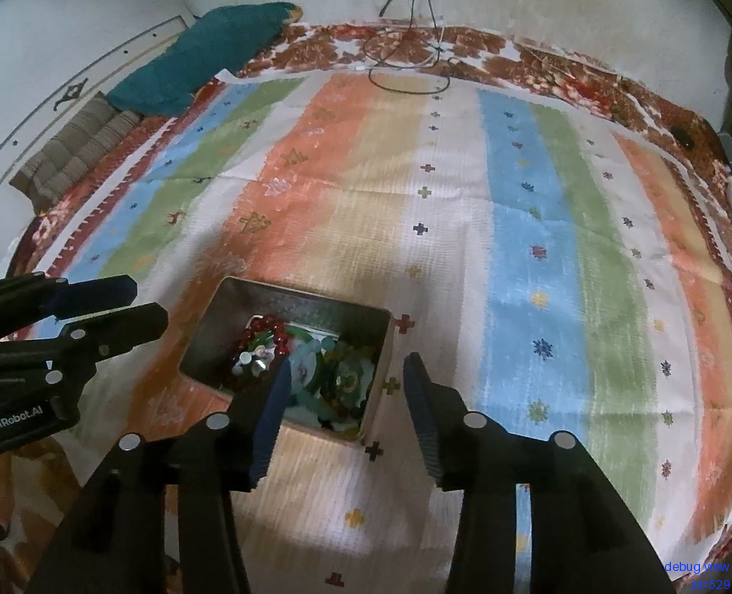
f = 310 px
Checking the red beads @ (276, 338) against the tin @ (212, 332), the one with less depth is the tin.
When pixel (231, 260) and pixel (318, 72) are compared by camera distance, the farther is pixel (318, 72).
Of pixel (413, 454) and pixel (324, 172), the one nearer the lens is pixel (413, 454).
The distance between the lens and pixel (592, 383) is 22.8 cm.
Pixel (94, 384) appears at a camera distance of 23.3 cm.
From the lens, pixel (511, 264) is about 29.7 cm away.
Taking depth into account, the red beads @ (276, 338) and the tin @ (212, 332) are 5.8 cm apart.
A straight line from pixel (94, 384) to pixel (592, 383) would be 51.3 cm long.
